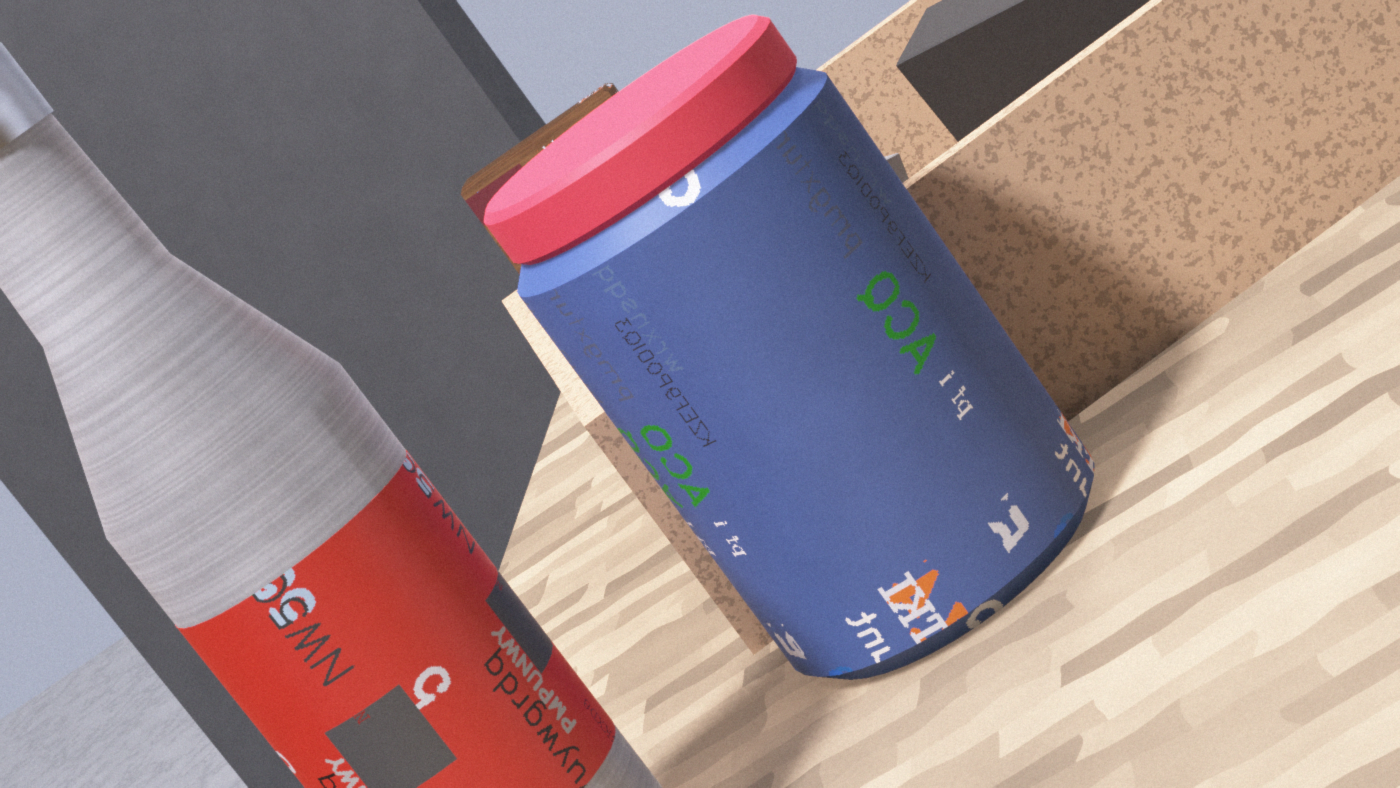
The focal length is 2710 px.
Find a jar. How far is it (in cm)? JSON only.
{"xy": [795, 355], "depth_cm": 59.6}
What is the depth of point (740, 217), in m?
0.590
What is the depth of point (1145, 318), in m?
0.701
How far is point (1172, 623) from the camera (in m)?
0.553
